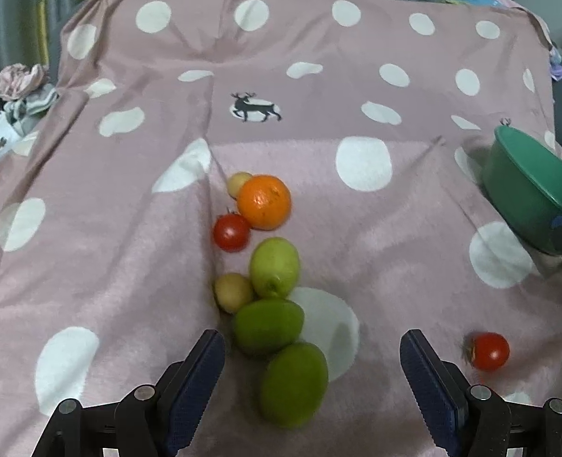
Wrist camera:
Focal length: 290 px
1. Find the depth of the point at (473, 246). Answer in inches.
approximately 9.4 inches
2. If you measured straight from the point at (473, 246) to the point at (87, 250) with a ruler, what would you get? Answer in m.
approximately 0.350 meters
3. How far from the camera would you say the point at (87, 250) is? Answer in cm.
approximately 20.8 centimeters
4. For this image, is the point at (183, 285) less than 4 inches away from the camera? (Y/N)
N
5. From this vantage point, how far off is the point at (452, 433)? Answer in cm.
approximately 5.2 centimeters
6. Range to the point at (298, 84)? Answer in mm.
approximately 455 millimeters
